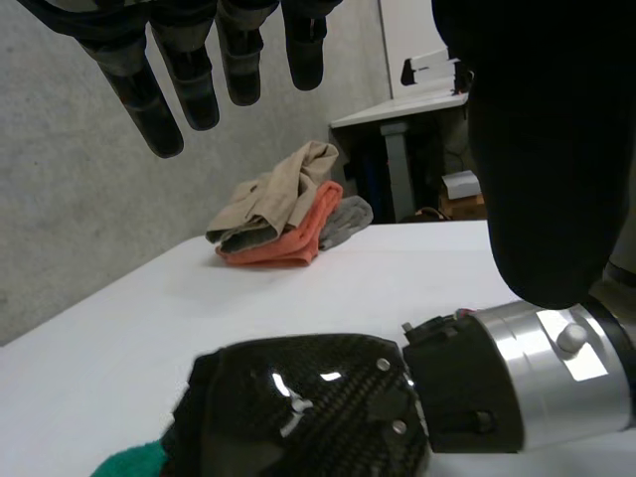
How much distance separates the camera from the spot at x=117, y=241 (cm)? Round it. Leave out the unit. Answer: 82
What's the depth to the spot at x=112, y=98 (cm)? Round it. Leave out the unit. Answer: 81
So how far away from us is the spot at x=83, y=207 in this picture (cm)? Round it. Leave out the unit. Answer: 76
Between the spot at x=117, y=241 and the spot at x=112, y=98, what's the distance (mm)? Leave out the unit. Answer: 302
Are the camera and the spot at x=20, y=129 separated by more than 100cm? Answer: No
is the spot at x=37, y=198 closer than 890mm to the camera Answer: Yes
